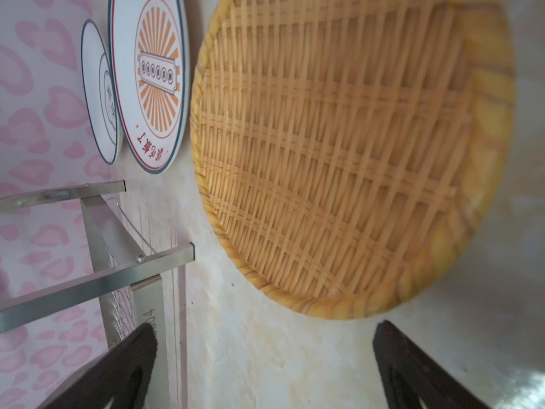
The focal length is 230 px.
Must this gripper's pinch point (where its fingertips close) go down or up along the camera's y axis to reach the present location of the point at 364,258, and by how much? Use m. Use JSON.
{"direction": "up", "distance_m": 0.027}

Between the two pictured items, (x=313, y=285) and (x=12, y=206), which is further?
(x=12, y=206)

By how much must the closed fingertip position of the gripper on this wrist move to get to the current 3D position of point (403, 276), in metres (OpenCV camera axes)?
(0.058, -0.024, 0.000)

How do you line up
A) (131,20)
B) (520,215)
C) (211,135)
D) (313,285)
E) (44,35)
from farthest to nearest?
(44,35) > (131,20) > (211,135) > (313,285) > (520,215)

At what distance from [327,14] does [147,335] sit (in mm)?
145

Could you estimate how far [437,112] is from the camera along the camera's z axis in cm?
7.9

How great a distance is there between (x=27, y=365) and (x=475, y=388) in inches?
36.46

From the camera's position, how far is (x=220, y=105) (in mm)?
159

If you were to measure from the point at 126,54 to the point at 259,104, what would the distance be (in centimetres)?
24.8

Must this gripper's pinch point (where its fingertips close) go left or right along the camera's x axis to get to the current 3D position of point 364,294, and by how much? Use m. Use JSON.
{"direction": "right", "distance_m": 0.048}

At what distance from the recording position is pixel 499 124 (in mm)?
68

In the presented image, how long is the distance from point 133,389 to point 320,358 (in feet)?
0.399

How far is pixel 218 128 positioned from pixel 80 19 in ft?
1.523

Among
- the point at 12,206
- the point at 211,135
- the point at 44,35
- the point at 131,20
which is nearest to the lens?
the point at 211,135

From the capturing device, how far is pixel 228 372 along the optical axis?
0.865ft

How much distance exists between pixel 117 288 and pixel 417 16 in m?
0.276

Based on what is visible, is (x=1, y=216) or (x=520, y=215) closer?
(x=520, y=215)

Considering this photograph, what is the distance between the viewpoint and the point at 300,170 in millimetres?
131

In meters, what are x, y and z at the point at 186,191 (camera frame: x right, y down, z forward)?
(-0.098, -0.014, 0.255)

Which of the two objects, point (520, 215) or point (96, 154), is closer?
point (520, 215)

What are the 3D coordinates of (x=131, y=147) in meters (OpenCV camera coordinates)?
(-0.182, -0.068, 0.288)

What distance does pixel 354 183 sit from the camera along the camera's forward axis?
10.9 centimetres

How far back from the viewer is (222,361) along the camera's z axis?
0.876 feet

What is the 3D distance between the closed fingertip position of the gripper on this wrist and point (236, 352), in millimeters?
181

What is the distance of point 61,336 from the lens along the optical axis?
601mm

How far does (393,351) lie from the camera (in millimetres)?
77

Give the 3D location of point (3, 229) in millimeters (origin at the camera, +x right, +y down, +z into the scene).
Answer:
(-544, 48, 436)
